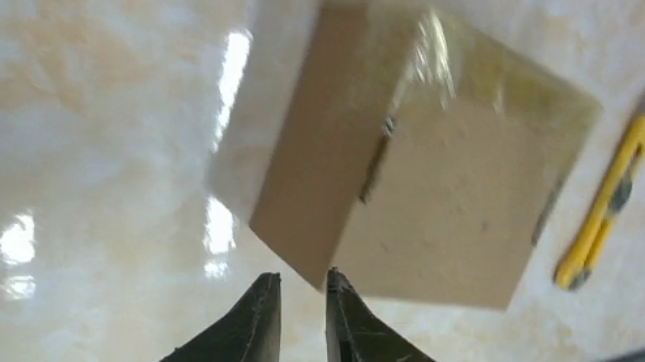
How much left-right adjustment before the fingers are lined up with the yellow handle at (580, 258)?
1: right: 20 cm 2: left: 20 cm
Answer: 1
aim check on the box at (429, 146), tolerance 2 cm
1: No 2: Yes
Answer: 1
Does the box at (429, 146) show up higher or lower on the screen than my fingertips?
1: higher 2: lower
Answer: 1
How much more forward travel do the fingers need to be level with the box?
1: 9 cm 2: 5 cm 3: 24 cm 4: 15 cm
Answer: 2
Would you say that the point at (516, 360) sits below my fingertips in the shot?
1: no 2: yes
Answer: 2
